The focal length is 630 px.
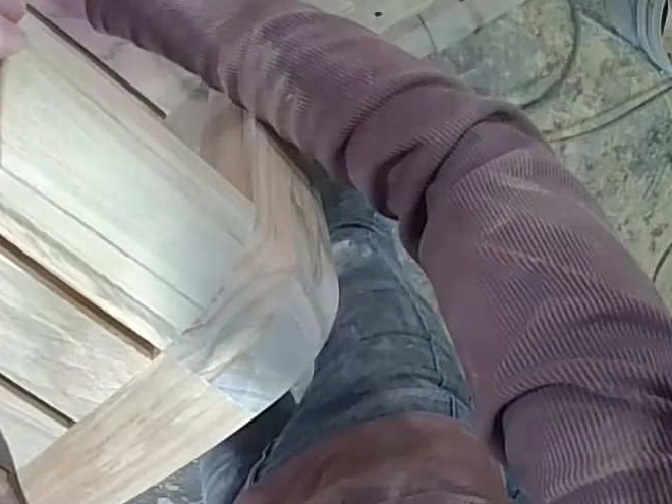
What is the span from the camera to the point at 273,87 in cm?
28.0

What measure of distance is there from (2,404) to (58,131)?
0.363 feet

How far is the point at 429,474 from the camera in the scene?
0.397 metres

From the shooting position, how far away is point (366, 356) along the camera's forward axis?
53.0cm

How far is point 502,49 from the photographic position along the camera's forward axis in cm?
108.3

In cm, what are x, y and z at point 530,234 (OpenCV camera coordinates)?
(6.9, -0.6, 21.5)

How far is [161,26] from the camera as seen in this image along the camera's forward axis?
291mm

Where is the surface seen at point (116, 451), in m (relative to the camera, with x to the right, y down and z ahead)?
(-0.083, 0.078, 0.224)

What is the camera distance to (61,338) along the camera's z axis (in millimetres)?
191

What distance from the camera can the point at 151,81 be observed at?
1.556 feet

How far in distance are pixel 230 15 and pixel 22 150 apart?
0.151 meters

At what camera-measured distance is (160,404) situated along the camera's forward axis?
8.36 inches

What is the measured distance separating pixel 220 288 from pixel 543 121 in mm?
1114

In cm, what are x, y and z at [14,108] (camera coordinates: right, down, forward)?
(-9.0, -4.2, 15.8)

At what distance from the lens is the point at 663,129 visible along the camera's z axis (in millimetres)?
1218
